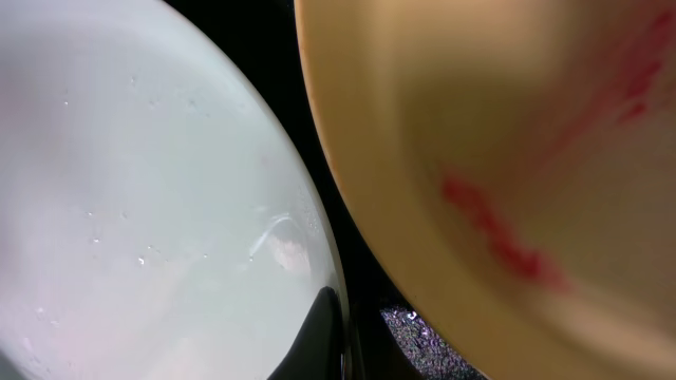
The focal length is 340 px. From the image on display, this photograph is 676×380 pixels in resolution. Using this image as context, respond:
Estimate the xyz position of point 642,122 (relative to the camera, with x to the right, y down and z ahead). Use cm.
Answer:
(6.1, -1.3, 6.7)

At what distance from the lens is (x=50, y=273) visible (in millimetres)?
130

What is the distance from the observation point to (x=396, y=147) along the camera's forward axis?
2.82 inches

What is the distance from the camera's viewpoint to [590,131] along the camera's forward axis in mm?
70

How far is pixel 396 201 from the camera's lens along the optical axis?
7.3 centimetres

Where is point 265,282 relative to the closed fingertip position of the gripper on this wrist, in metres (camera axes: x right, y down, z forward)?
(-0.021, -0.007, 0.009)

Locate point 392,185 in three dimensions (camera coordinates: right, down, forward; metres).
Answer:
(0.012, -0.001, 0.072)

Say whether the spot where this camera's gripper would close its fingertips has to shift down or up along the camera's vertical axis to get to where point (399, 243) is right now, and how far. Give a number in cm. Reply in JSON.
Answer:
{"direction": "up", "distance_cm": 2.3}

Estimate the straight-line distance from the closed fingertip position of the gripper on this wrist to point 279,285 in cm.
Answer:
1.9

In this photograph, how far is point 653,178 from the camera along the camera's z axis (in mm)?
69

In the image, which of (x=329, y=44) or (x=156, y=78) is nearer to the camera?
(x=329, y=44)

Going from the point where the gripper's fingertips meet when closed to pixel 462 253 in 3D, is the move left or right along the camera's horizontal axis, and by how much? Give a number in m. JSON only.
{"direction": "right", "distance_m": 0.029}

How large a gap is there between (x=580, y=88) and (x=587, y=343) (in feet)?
0.19

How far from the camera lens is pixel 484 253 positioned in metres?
0.08

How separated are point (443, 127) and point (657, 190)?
0.04m

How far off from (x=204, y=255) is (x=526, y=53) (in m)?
0.10

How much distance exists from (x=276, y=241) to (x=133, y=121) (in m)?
0.06

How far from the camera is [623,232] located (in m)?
0.07

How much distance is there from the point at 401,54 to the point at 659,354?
0.09 metres

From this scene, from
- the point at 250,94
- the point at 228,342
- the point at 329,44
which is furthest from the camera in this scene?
the point at 228,342

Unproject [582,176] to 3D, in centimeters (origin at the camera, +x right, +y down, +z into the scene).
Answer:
(5.3, -0.2, 7.2)

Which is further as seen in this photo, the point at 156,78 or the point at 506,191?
the point at 156,78

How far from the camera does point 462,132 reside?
0.07 metres

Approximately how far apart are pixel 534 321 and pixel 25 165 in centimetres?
16.6

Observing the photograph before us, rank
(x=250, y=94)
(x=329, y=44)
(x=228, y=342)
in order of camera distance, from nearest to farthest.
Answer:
(x=329, y=44) < (x=250, y=94) < (x=228, y=342)

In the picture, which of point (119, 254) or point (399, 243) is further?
point (119, 254)

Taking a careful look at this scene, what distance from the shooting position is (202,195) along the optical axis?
103 millimetres
